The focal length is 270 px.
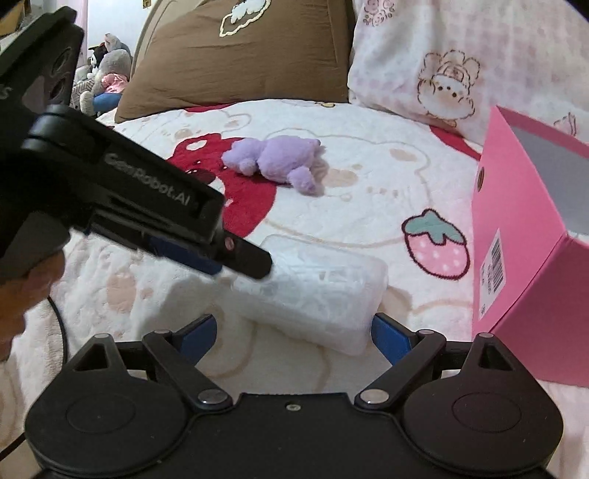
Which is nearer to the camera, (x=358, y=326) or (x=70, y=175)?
(x=70, y=175)

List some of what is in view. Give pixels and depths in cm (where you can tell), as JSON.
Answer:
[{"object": "clear plastic box", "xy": [317, 295]}, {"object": "pink-checked pillow", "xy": [460, 66], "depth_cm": 28.1}, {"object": "purple plush", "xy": [276, 158], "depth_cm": 27.3}, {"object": "pink box", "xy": [515, 258], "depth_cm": 10.5}, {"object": "brown pillow", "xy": [239, 55], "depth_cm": 43.3}]

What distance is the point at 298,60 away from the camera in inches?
16.11

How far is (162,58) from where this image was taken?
51.0 cm

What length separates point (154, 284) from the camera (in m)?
0.205

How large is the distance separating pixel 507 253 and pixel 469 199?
0.158m

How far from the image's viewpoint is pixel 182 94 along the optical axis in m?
0.508

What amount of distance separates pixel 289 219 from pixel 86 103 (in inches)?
47.69

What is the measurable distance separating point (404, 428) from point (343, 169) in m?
0.289

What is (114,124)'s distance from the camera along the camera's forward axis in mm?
583

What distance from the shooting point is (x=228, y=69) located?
453mm

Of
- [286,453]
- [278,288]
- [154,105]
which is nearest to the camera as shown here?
[286,453]

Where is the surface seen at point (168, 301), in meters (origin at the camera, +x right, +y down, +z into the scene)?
(-0.096, 0.035, 0.193)

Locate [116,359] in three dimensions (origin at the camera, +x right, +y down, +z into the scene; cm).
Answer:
(-5.2, 3.0, 6.4)

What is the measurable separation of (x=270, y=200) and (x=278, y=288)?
0.529 ft

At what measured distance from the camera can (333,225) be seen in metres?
0.240

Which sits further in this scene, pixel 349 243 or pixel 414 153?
pixel 414 153

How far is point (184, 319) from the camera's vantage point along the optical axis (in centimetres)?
18.1
